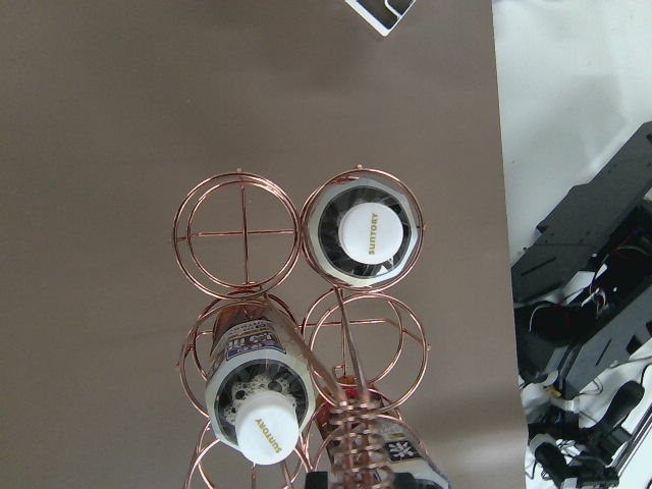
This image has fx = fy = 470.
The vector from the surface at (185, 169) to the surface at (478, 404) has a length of 44.2 cm.
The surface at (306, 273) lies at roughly 53.7 cm from the camera.
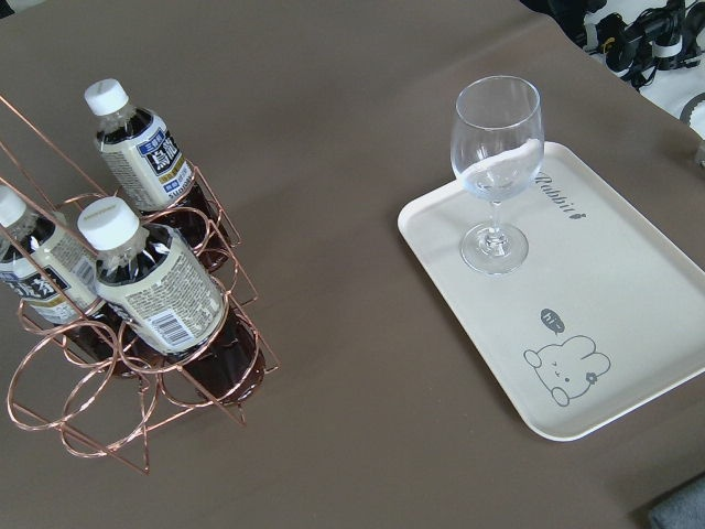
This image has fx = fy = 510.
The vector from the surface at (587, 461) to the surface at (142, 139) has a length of 45.4 cm.
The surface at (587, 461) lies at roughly 41.9 cm from the camera.
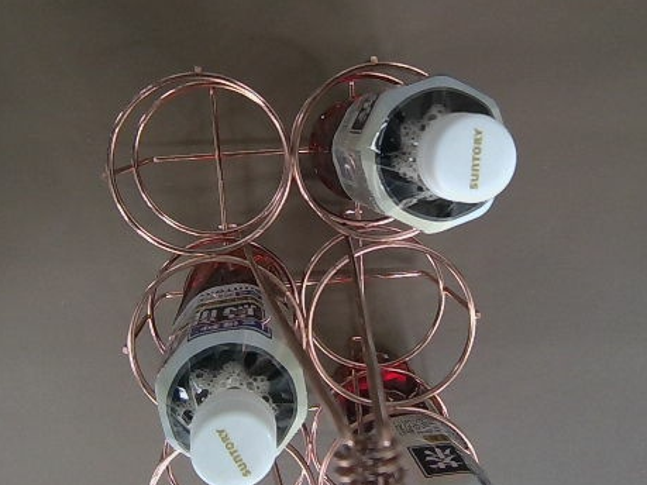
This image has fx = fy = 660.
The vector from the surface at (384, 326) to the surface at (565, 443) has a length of 15.3 cm.
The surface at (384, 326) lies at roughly 45.0 cm from the camera.
